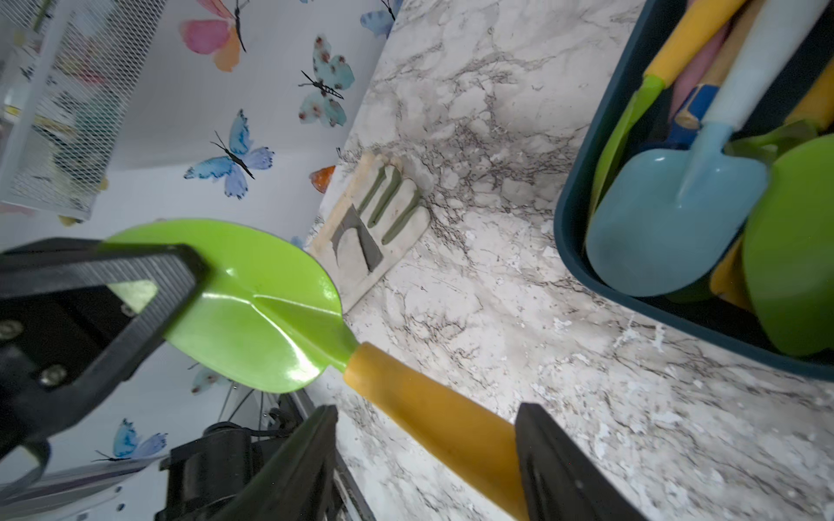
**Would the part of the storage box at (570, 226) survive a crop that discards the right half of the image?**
no

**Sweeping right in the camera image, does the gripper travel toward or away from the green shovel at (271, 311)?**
away from

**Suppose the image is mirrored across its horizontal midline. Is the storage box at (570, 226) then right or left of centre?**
right

